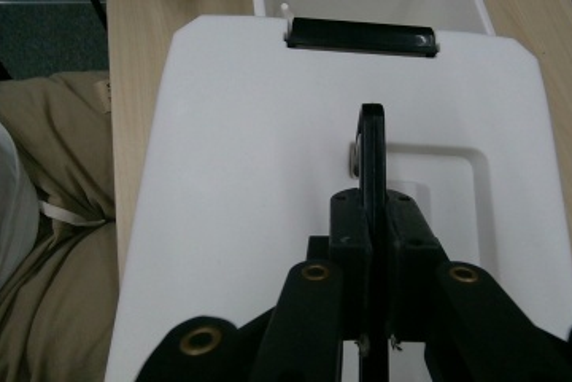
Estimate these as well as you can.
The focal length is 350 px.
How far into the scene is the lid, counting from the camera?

13.3 cm

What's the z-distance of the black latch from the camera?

15.9 cm

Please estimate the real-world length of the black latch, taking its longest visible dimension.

6.8 cm

